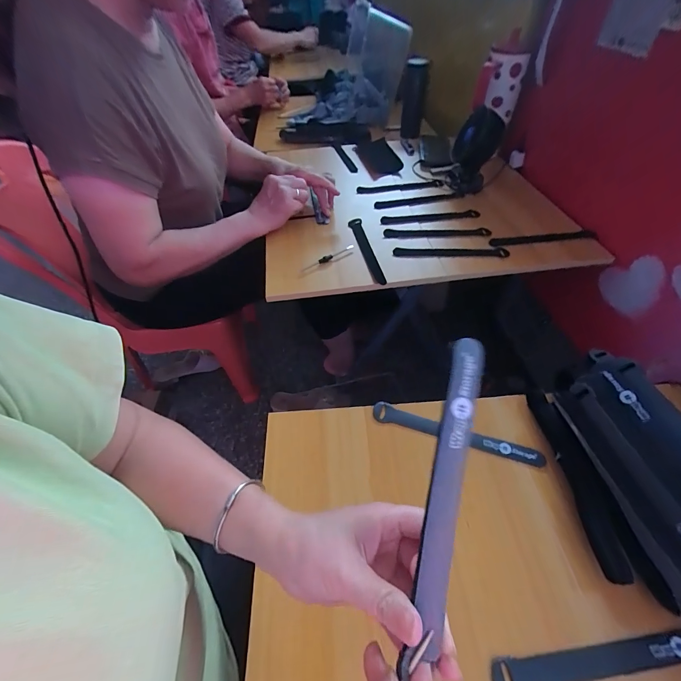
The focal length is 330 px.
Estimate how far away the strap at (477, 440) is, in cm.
39.7
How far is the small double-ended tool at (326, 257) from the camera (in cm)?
56.4
